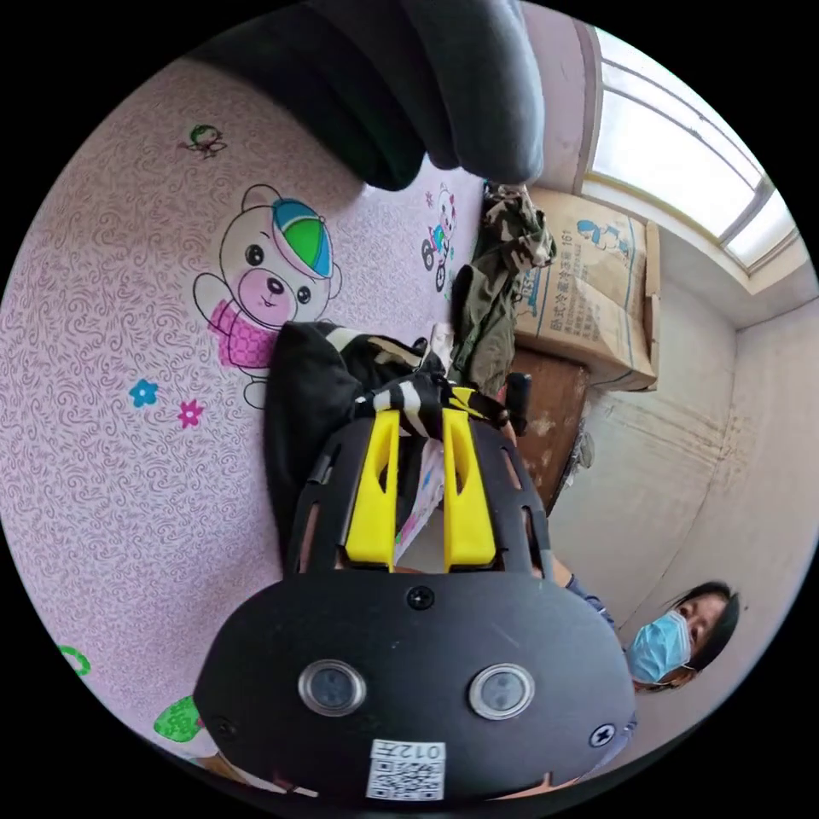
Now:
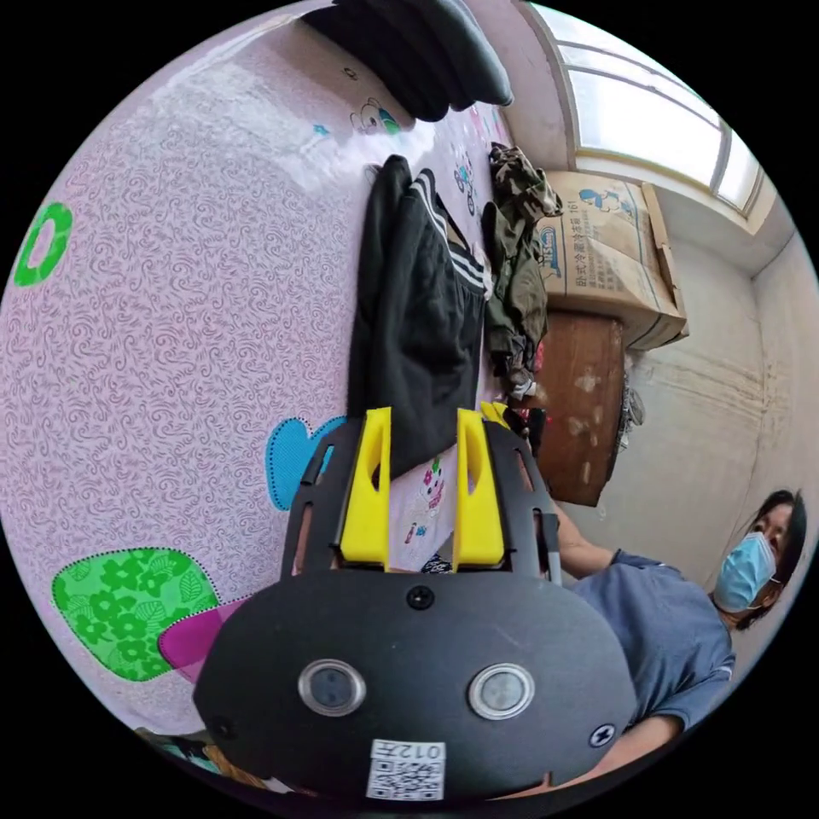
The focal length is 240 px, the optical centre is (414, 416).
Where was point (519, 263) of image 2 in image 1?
[490, 323]
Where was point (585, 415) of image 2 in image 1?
[534, 457]
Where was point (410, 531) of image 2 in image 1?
hidden
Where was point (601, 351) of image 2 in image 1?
[562, 397]
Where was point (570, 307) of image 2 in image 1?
[539, 348]
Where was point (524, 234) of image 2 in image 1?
[503, 288]
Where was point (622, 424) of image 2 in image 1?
[568, 468]
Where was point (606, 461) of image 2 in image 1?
[548, 500]
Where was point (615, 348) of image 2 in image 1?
[576, 395]
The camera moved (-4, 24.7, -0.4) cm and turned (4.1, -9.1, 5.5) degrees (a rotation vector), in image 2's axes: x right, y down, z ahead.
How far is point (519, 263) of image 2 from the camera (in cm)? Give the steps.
Match in image 1: (490, 323)
Lens distortion: too large to triangulate
Estimated depth ≈ 66.3 cm
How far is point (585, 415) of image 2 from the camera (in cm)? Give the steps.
Match in image 1: (534, 457)
Lens distortion: too large to triangulate
Estimated depth ≈ 112.7 cm
